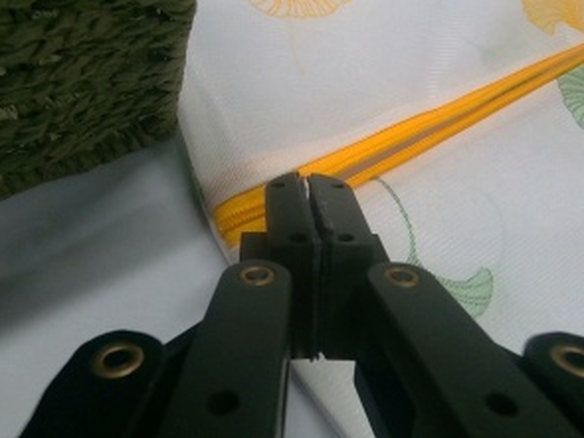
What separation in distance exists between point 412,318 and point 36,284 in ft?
0.291

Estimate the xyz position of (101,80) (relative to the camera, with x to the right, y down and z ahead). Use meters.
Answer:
(-0.041, -0.030, 0.092)

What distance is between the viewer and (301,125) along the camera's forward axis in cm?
14.5

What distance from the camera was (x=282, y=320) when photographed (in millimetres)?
64

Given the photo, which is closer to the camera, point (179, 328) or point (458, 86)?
point (179, 328)

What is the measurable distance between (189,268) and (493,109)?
0.442ft

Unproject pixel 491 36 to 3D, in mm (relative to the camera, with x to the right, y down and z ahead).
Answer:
(88, -80, 191)

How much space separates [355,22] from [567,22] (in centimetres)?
12.3

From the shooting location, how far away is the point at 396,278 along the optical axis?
7.6 cm

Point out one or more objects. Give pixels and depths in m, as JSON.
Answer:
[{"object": "basket wall", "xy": [14, 74], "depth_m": 0.076}]

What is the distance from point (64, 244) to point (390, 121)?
0.113 metres

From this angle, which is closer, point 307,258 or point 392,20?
point 307,258

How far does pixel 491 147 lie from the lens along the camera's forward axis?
16.5cm

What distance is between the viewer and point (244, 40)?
0.151 meters

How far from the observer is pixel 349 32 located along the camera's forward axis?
0.168m

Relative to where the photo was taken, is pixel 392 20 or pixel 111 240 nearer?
pixel 111 240

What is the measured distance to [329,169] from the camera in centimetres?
13.4

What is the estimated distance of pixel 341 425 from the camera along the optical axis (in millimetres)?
112
